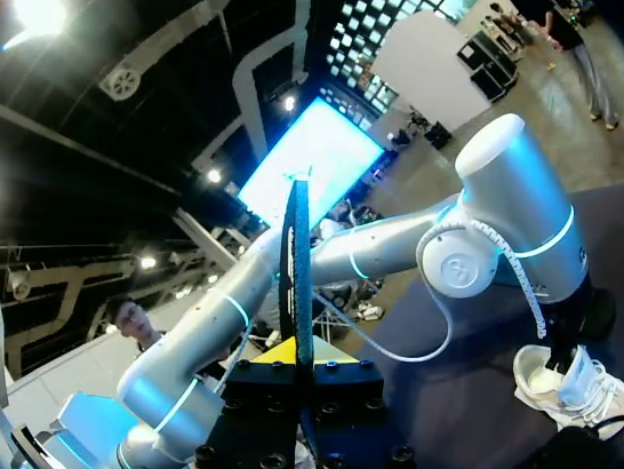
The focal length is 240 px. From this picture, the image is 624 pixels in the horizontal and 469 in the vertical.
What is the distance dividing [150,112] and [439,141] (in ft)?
21.203

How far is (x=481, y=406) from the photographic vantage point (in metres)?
0.296

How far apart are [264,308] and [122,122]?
4379 mm

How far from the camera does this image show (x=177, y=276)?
20.239 feet

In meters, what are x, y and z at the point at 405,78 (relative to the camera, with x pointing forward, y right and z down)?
(4.671, 2.276, -3.841)

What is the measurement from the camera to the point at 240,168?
669.5cm

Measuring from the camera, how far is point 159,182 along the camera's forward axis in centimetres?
496.1

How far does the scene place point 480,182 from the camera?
17.3cm

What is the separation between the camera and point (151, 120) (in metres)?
3.743

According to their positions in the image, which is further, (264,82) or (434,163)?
(264,82)

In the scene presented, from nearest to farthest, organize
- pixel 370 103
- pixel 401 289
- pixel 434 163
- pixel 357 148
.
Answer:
pixel 357 148
pixel 401 289
pixel 434 163
pixel 370 103

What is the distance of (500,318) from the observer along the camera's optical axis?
425 millimetres

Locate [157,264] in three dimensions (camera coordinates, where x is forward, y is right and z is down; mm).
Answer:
(5896, -4473, 816)

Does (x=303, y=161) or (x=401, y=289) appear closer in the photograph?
(x=303, y=161)

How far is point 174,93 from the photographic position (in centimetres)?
372.3

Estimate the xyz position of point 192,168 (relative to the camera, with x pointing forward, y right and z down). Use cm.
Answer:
(559.5, -309.9, -176.1)

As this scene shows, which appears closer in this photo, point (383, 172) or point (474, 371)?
point (474, 371)

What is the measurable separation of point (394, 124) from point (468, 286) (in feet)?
23.656

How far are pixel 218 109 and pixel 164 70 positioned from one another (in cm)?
187.5

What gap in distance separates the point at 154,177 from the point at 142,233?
162.0cm

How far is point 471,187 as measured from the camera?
7.40 inches

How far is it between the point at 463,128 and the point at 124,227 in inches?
333.29

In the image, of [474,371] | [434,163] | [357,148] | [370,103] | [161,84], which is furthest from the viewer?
[370,103]
